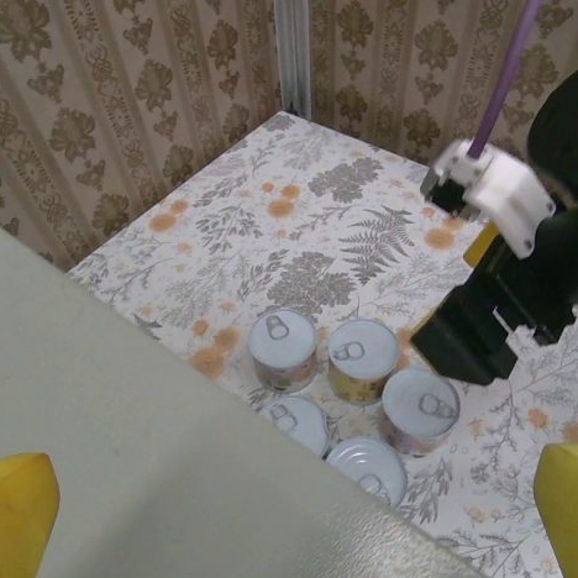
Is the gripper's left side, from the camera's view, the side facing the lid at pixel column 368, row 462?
No

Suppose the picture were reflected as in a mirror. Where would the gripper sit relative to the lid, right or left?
Right

